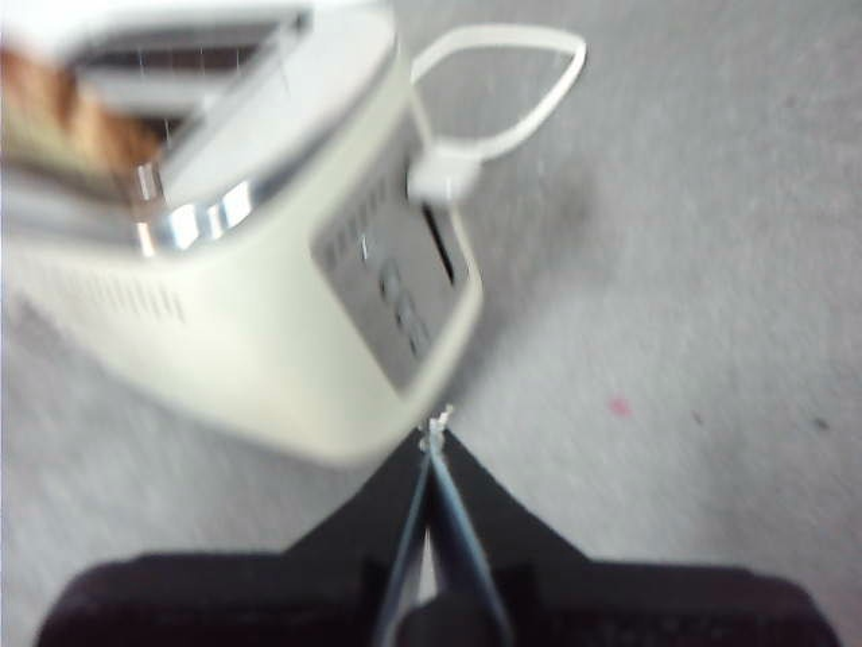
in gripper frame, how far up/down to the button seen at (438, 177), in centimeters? Go 4 cm up.
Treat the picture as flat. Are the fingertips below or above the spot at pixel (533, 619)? The fingertips appear above the spot at pixel (533, 619) in the picture.
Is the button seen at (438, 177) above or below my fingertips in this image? The button seen at (438, 177) appears above the fingertips in the image.
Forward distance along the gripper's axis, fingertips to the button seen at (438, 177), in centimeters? 14 cm more.
